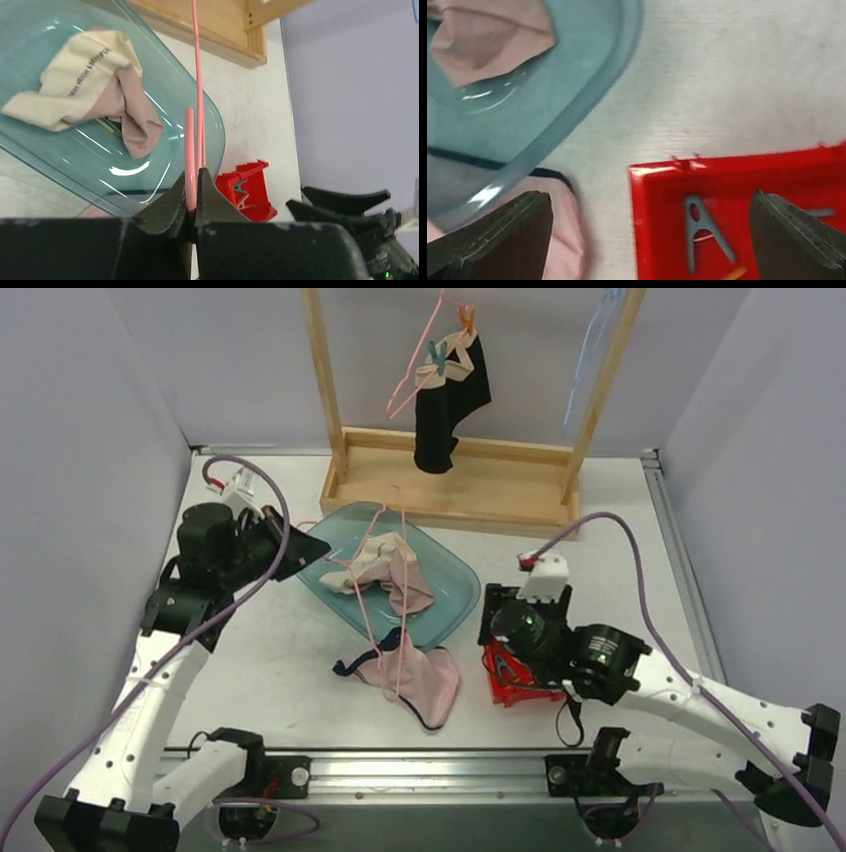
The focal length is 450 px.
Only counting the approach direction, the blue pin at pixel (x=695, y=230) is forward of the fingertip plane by 7.5 centimetres.
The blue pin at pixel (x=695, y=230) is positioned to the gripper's right.
